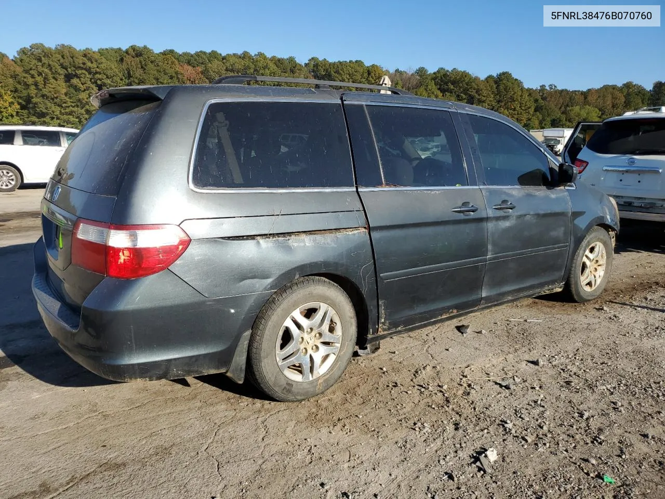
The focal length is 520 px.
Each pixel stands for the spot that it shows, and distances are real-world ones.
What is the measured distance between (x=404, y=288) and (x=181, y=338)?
4.92ft

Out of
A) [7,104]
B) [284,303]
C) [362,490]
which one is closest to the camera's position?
[362,490]

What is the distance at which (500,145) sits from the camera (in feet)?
14.5

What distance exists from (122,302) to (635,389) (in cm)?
315

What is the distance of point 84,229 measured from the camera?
270 cm

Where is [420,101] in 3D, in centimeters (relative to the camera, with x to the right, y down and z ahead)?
(65, -110, 388)

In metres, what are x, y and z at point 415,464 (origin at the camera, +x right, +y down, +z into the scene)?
(0.41, 1.07, 2.61)

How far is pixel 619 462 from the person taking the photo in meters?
2.62

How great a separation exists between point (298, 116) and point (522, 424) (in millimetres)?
2231

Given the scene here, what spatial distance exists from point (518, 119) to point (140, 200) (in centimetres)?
6896

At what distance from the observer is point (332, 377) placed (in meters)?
3.28

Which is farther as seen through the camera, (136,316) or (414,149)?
(414,149)

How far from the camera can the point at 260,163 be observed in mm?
2971

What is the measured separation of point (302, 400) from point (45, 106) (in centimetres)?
5064

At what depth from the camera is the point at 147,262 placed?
8.39ft

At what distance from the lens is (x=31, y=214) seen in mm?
10344

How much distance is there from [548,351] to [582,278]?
1.35 metres

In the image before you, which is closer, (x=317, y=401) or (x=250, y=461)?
(x=250, y=461)

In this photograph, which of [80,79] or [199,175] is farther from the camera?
[80,79]

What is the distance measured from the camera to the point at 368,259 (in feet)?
10.7

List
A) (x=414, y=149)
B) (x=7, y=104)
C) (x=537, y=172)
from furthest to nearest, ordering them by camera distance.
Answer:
(x=7, y=104) > (x=537, y=172) > (x=414, y=149)

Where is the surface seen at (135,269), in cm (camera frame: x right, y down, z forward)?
(-96, 10, 256)

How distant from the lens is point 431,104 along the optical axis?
156 inches
